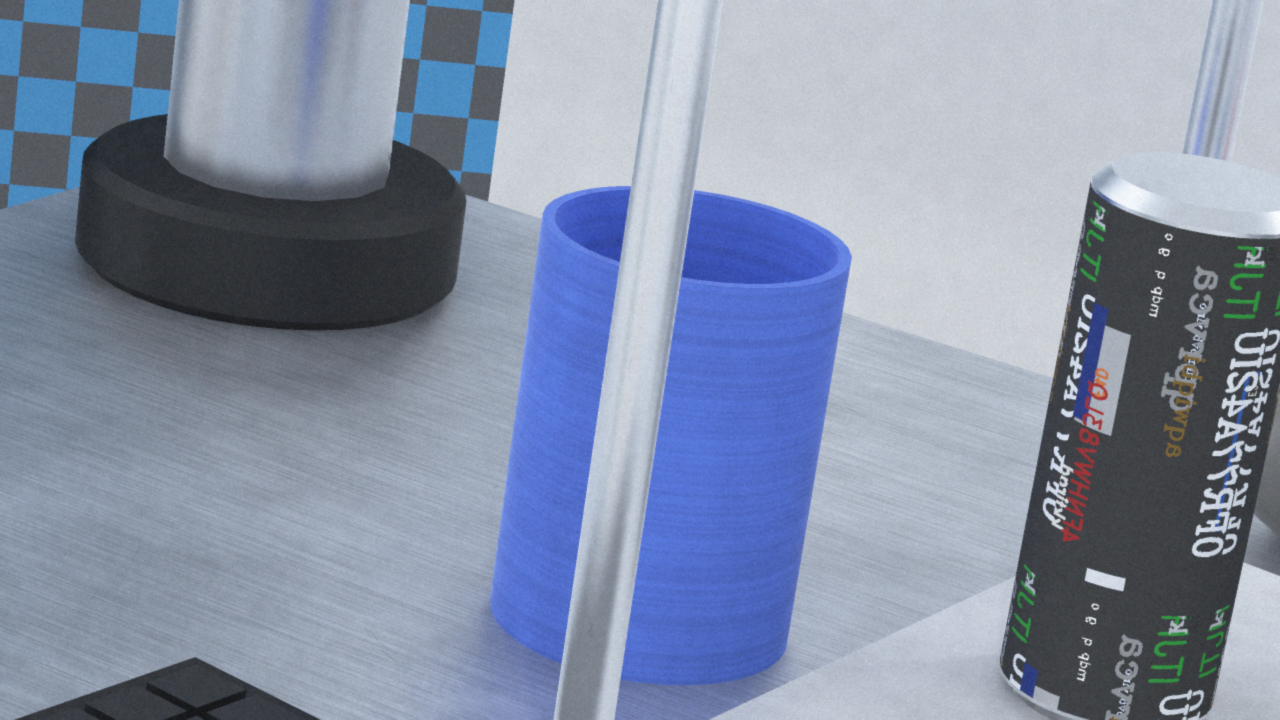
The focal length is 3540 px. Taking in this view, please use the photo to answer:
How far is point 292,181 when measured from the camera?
109.6cm

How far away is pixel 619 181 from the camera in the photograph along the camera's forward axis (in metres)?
1.433

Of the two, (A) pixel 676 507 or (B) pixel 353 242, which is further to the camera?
(B) pixel 353 242

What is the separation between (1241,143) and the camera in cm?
129.5

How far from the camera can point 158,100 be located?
3.051m

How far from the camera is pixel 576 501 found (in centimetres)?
87.2

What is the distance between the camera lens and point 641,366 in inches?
29.45

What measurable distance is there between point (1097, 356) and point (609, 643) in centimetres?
14.1

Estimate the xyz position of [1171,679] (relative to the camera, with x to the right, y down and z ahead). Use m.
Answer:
(0.127, 0.076, 0.844)

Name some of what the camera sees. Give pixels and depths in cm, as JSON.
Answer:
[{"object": "can", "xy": [1150, 443], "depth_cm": 82.3}]

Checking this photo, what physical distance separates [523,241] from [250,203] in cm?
14.3

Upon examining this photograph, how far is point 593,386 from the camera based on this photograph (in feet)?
2.828

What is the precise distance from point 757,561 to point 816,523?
0.395 feet

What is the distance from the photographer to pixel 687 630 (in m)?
0.878

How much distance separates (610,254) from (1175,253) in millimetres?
169

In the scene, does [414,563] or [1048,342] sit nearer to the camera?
[414,563]

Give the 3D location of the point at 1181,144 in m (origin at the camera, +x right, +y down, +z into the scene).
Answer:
(0.200, -0.080, 1.307)

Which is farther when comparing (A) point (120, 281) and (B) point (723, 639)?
(A) point (120, 281)
